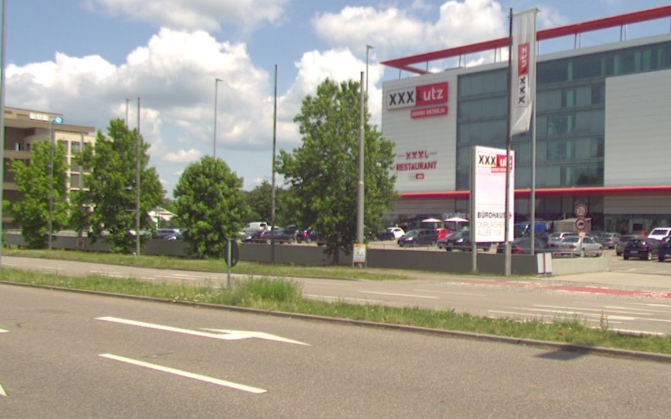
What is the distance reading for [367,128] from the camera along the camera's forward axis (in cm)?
3976

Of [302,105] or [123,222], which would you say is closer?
[302,105]

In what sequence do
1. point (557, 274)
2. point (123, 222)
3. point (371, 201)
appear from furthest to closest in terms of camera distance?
point (123, 222), point (371, 201), point (557, 274)

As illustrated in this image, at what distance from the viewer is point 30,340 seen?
34.3 feet

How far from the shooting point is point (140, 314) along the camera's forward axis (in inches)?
521

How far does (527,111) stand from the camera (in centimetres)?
2978

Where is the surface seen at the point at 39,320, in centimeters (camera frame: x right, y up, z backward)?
(-491, -182, -1273)

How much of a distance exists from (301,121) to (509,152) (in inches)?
524

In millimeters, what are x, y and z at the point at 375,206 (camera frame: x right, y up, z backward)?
(2144, 176, -38166)

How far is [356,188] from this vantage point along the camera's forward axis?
3719 centimetres

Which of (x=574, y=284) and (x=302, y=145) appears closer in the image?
(x=574, y=284)

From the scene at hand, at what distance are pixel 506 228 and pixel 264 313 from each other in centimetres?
1989

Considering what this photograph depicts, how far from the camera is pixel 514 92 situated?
1200 inches

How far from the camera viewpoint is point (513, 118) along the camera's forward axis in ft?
99.3

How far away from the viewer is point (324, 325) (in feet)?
35.9

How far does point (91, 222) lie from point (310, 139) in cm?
2613

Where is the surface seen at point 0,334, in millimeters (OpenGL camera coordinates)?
(-4818, -1764, -11078)

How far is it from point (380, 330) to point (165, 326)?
139 inches

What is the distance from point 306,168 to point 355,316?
2785cm

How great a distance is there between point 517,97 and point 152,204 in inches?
1399

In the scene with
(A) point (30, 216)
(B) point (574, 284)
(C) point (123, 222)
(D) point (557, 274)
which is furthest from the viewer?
(A) point (30, 216)

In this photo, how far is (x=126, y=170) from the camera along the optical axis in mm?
58872
